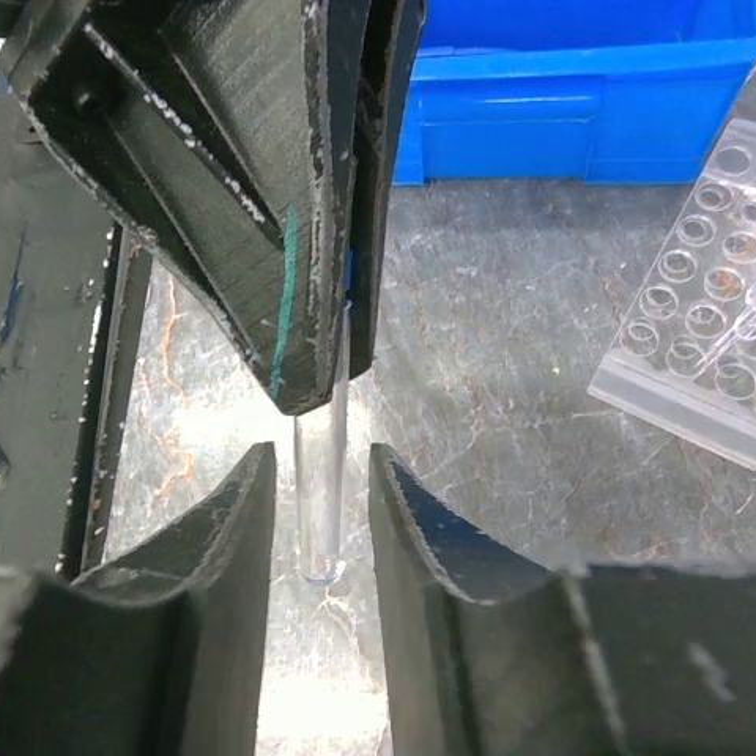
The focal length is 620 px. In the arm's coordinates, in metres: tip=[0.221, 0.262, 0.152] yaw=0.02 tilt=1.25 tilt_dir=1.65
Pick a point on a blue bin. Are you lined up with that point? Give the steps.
Blue bin: at (594, 90)
Going straight down, the gripper lands at: (323, 465)
Offset right in the image: about 0.101 m
Offset up in the image: about 0.166 m
Image right, in the arm's axes = (cos(yaw), sin(yaw)) = (cos(0.02), sin(0.02)) = (1.000, 0.020)
Image up, in the arm's axes = (-sin(yaw), cos(yaw)) = (-0.020, 1.000)
Move = offset right * image right + offset up * image up = 0.101 * (1.000, 0.020) + 0.166 * (-0.020, 1.000) = (0.098, 0.168) m
Goal = tip + move = (0.221, 0.262) + (0.098, 0.168) = (0.319, 0.430) m
Length of the move = sqrt(0.098^2 + 0.168^2) = 0.194 m
Lined up (within 0.02 m)? 0.194 >= 0.02, so no
